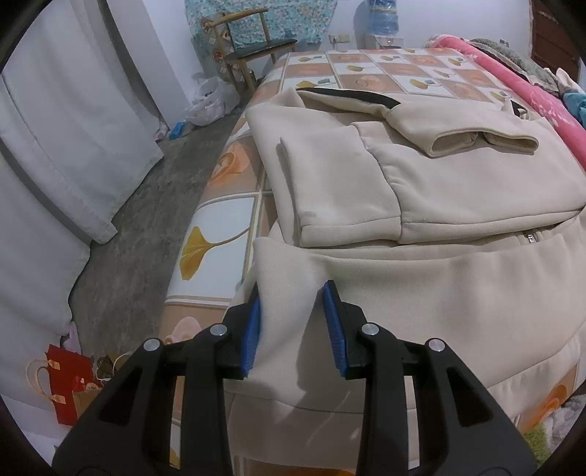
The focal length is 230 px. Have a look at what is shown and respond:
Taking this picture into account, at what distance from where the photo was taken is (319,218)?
13.6 centimetres

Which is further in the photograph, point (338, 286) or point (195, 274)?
point (195, 274)

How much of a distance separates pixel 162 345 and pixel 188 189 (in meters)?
1.078

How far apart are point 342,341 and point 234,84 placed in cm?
175.0

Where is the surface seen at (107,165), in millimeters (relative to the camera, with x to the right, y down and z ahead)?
(-1040, -378, 886)

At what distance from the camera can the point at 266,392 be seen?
0.095m

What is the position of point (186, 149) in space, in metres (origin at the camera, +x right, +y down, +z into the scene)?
(-0.675, -0.526, 1.224)

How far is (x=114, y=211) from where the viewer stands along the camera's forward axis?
3.285ft

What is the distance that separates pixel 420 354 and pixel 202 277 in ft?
0.484

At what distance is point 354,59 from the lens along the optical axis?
1.269 ft

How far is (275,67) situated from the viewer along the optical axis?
0.406 metres

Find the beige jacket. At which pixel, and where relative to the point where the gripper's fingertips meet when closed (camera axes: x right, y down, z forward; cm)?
[440, 293], offset (8.3, -0.1, -2.5)

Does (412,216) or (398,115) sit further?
(398,115)

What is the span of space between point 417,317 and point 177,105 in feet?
6.010

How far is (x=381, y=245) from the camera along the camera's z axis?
0.129 metres

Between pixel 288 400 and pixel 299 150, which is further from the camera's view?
pixel 299 150

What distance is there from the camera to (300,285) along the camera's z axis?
0.384 feet

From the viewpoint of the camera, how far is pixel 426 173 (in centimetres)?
14.4

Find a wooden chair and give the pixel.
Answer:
(253, 44)
